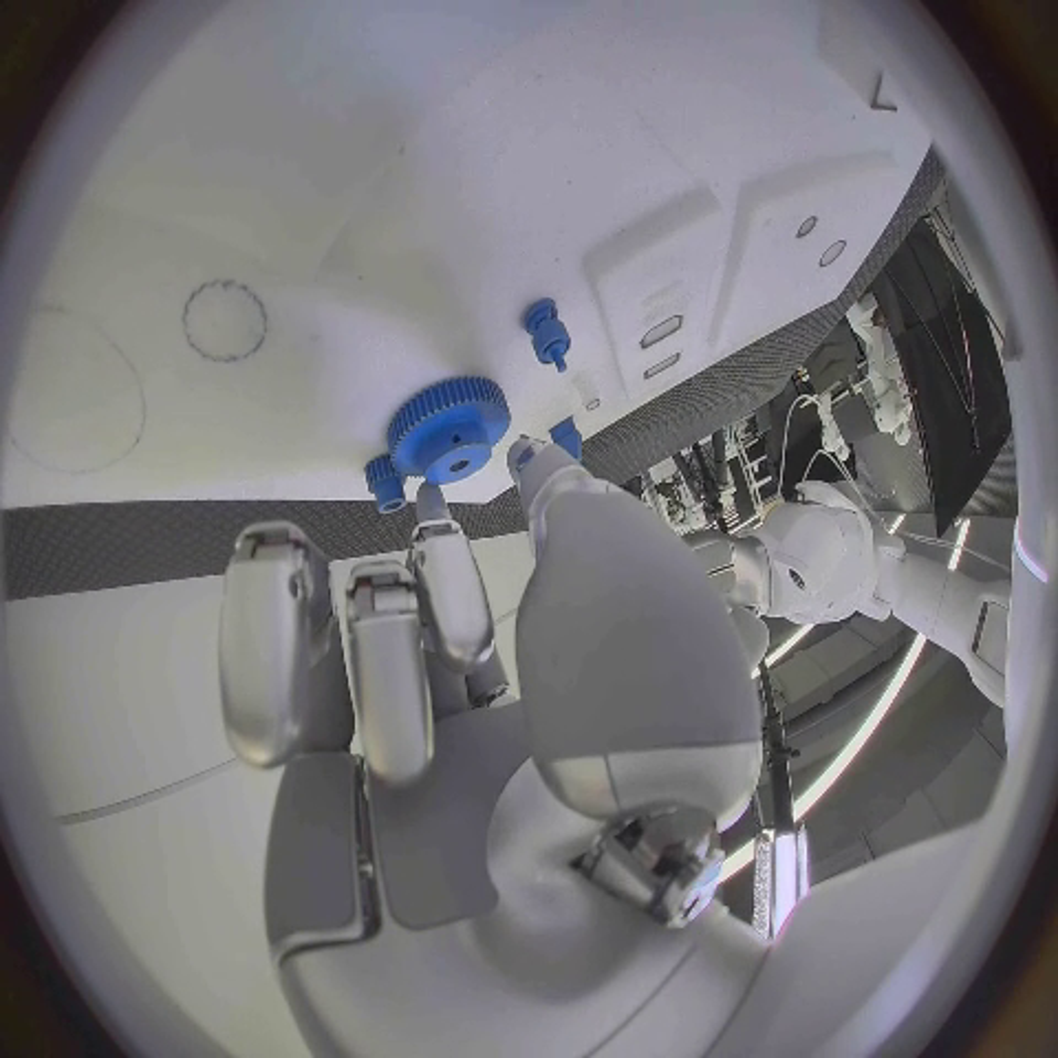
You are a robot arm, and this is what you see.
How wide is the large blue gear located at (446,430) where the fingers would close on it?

Approx. 55 millimeters

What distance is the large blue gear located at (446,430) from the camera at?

Approx. 124 millimeters

